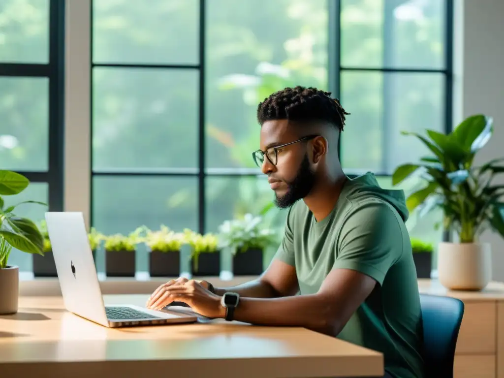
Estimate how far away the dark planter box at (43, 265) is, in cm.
390.6
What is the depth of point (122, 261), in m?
3.889
